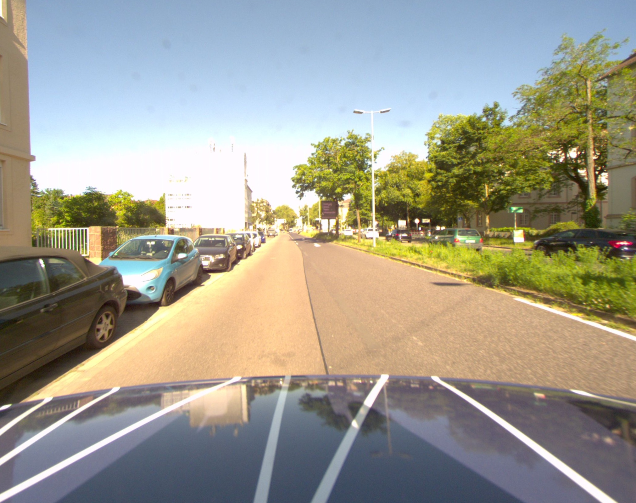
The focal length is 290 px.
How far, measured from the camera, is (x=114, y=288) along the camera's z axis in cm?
409

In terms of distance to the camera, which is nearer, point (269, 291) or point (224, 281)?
point (269, 291)

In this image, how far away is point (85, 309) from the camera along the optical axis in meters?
3.36

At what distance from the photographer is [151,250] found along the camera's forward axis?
6563 mm

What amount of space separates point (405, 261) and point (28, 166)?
15.4 m

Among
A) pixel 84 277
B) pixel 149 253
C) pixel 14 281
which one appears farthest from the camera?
pixel 149 253

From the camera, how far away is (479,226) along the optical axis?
43.5 metres

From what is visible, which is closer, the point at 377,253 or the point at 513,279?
the point at 513,279

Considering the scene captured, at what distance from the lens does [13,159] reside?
29.6 feet

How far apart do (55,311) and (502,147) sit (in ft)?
79.0

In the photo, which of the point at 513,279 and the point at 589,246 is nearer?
the point at 513,279

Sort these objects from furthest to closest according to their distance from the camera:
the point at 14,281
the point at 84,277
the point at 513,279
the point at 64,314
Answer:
the point at 513,279, the point at 84,277, the point at 64,314, the point at 14,281

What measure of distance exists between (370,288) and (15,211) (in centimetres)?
1272

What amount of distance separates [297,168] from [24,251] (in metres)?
27.7

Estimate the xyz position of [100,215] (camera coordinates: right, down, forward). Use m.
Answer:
(-24.26, -3.95, 29.20)

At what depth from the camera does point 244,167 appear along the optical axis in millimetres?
72945

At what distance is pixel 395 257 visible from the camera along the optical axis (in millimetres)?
13485

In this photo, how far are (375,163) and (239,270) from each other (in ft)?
50.4

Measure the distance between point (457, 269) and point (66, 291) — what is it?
926cm

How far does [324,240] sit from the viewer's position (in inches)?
1453

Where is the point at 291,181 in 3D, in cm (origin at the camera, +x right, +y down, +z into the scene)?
(-311, -788, 3156)

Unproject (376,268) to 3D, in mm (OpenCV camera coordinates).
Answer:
(2232, 645, 11707)

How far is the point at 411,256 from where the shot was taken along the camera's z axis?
12921mm
